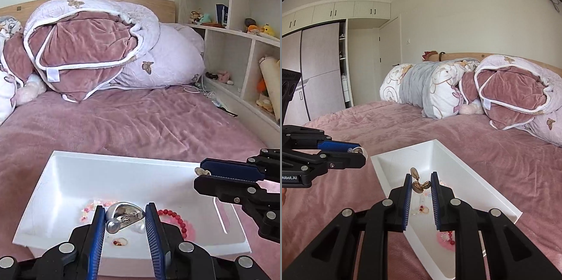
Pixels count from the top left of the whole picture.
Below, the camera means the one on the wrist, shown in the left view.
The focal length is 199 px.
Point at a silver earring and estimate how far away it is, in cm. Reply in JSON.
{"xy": [124, 217], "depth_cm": 13.0}
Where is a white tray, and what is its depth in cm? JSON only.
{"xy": [68, 183], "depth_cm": 35.6}
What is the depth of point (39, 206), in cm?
26.4
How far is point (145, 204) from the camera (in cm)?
38.2
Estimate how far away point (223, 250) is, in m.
0.20
